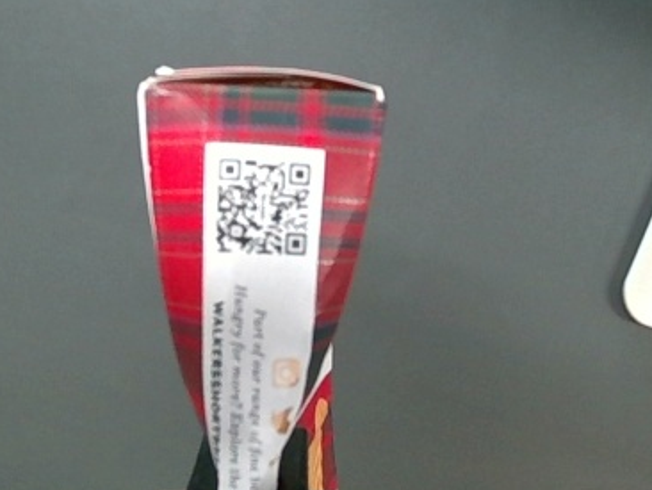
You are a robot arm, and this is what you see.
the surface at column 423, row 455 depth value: 66.7 cm
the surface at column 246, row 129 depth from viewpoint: 11.5 cm
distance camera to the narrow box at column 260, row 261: 11.7 cm
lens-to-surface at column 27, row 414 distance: 63.0 cm
